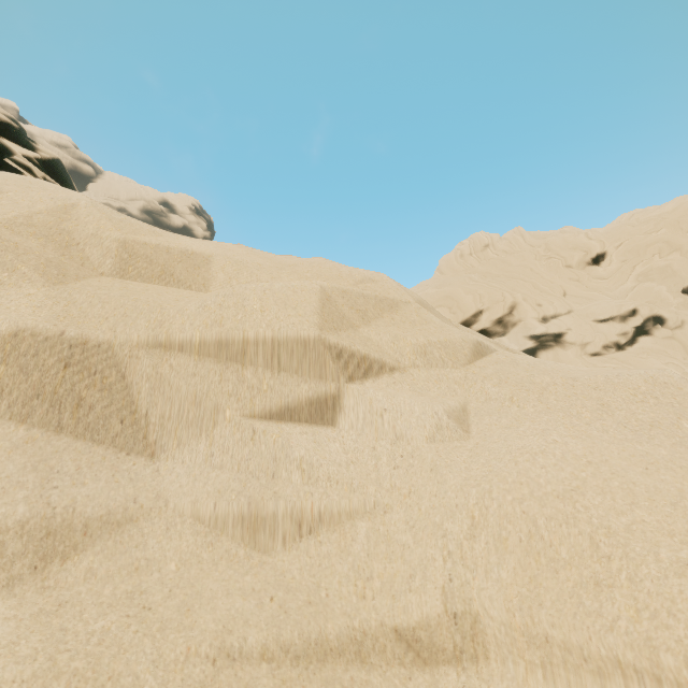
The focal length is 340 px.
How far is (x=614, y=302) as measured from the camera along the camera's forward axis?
33.2 meters

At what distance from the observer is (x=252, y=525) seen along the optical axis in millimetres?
813

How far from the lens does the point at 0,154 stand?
353 inches

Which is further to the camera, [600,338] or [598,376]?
[600,338]

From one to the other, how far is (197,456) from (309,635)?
1.58 ft

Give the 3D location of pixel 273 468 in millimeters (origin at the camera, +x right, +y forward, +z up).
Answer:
(-183, 896, -323)

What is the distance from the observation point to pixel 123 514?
2.51 ft

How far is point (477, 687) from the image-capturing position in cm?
66

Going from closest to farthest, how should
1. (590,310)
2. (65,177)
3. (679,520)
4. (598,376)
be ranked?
(679,520)
(598,376)
(65,177)
(590,310)

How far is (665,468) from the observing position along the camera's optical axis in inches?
30.7

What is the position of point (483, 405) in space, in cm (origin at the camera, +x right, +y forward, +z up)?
(44, 109, -20)

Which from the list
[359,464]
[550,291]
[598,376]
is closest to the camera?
[359,464]

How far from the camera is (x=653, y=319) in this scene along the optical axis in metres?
32.0

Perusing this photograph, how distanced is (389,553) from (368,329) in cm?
73

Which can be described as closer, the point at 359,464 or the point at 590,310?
the point at 359,464

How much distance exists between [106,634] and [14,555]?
0.25 m

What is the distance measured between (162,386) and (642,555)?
43.8 inches

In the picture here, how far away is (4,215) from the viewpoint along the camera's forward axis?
1336 millimetres

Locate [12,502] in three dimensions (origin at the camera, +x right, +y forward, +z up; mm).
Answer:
(-680, 706, -325)

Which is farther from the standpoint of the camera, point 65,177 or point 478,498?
point 65,177

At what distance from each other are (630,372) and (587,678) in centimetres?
91

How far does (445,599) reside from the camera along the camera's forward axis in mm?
703

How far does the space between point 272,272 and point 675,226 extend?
5138 cm
